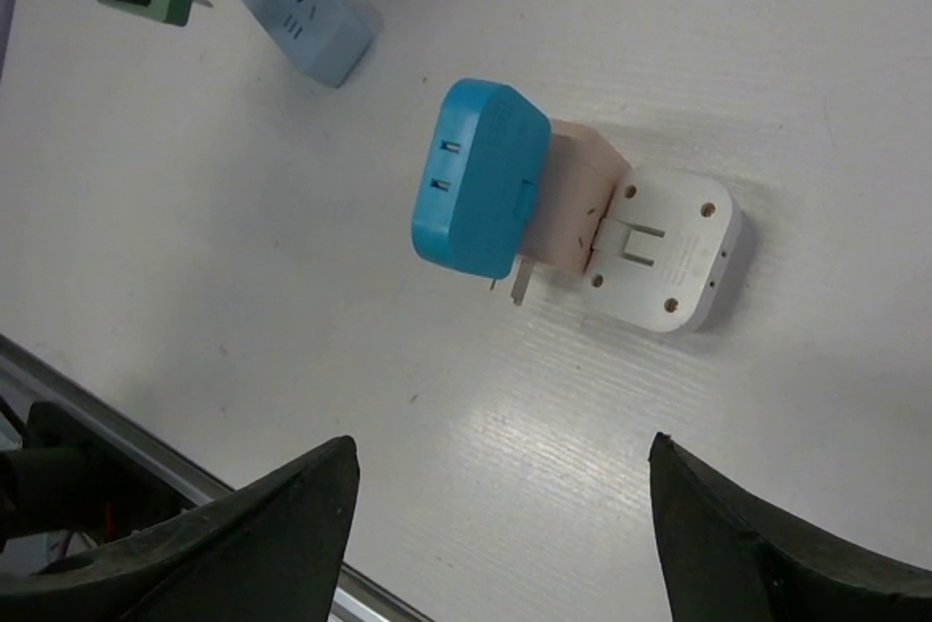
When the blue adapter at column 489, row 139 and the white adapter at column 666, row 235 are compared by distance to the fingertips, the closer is the blue adapter.
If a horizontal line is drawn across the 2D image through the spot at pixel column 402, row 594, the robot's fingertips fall above it.
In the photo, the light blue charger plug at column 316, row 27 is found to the left of the gripper.
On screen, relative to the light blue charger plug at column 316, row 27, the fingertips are lower.
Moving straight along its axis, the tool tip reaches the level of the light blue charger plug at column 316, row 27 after 299 mm.
